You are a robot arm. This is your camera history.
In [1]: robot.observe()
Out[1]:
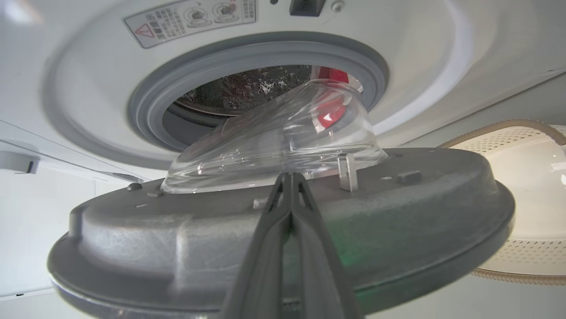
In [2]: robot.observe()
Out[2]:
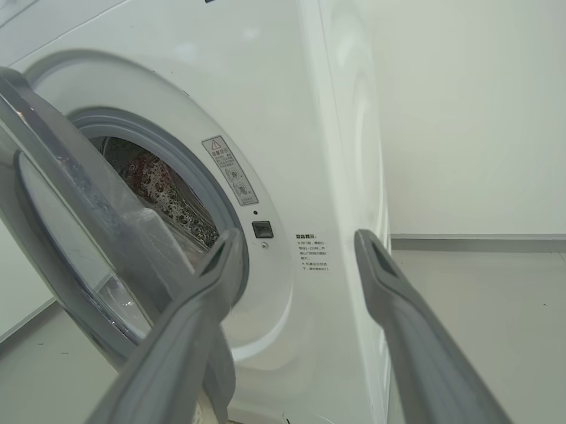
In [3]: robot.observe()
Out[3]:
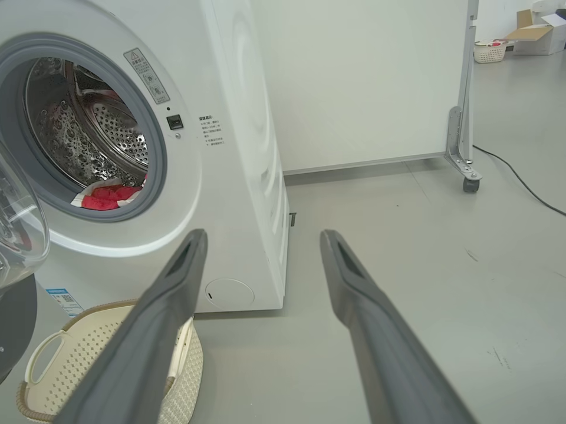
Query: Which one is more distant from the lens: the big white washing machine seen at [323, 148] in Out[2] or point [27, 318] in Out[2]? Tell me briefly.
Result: Point [27, 318] in Out[2], it's more distant.
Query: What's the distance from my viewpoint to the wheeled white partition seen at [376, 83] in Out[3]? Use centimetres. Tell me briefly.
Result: The depth is 92.6 cm.
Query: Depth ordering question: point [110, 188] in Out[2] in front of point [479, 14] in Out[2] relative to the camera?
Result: yes
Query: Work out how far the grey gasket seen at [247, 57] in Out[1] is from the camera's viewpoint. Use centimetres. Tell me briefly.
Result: About 14.9 cm.
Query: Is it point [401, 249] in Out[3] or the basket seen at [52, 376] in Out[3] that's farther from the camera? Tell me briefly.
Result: Point [401, 249] in Out[3] is more distant.
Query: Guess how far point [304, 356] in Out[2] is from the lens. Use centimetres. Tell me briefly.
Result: Depth: 34.9 cm.
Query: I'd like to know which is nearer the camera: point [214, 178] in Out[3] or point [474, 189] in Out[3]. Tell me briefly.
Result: Point [214, 178] in Out[3] is closer.
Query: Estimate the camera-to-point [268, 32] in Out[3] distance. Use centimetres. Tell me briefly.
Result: About 86.4 cm from the camera.
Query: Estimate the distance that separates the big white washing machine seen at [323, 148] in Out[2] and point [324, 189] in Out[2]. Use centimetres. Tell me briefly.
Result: I get 3.4 cm.
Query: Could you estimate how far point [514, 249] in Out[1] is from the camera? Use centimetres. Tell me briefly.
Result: Its depth is about 33.6 cm.
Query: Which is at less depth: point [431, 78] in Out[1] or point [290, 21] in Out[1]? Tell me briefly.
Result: Looks like point [290, 21] in Out[1].
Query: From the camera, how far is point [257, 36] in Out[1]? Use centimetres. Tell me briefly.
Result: It's 13.5 cm away.
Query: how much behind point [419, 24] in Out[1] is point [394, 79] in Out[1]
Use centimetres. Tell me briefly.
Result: Point [394, 79] in Out[1] sits 6.5 cm further back.
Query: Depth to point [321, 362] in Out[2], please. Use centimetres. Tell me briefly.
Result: Estimated at 34.4 cm.
